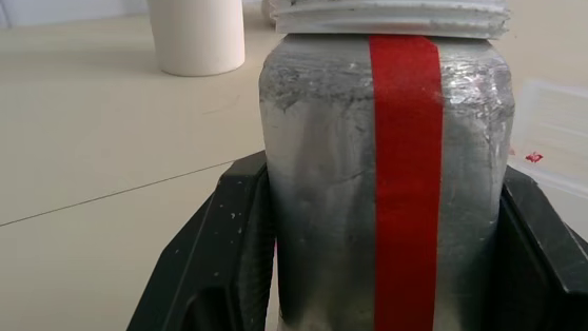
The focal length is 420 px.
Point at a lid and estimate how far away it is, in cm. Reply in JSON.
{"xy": [373, 5], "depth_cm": 6.3}
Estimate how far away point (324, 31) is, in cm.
6.8
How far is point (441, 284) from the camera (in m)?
0.07
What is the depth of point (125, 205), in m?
0.21
